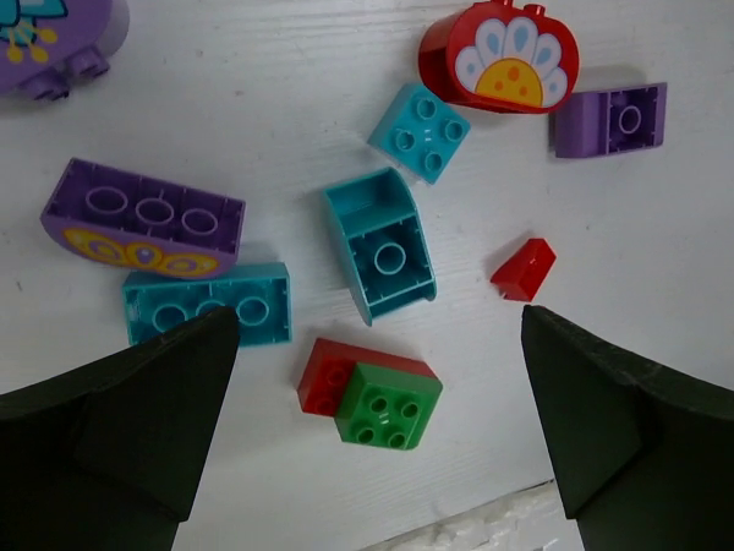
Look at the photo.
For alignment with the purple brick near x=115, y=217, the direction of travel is left.
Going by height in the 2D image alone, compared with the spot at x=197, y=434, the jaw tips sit higher.
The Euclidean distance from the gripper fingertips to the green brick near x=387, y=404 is 3 inches.
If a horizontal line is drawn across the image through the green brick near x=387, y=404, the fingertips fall above it.
